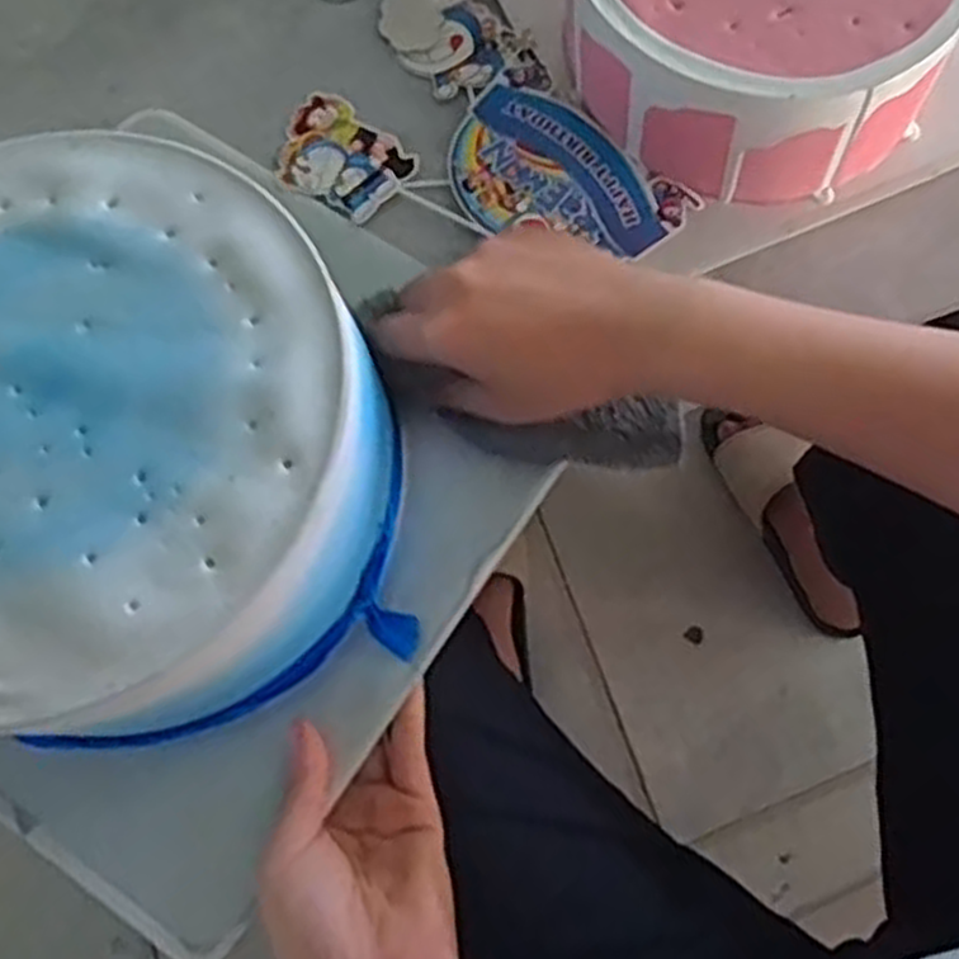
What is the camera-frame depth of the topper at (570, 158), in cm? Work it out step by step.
Edges: (467, 111), (658, 245)
Physical size parallel to the image plane ≈ 11.0 cm
Size in the image = √((658 - 467)² + (245 - 111)²) = 233 px
Focal length ≈ 990 px
Depth = focal length · physical size / size in the image = 990 · 11.0 / 233 = 46.7 cm
